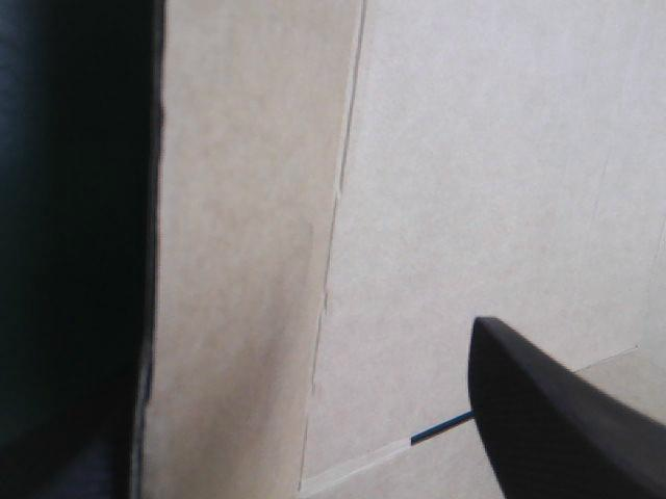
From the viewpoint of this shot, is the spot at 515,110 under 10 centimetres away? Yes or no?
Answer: No.
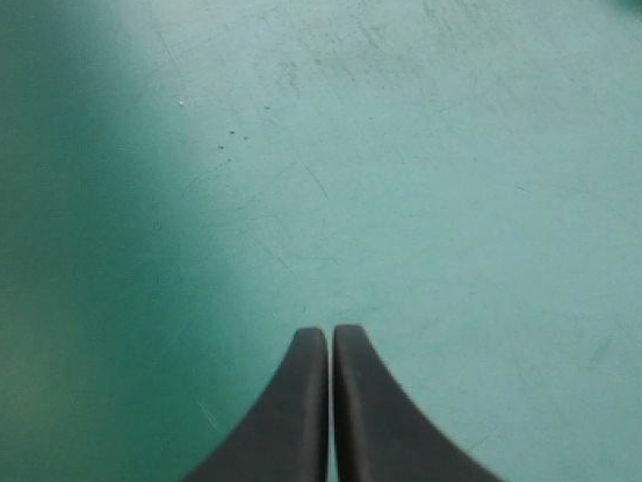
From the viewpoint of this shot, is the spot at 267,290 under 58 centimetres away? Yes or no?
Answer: Yes.
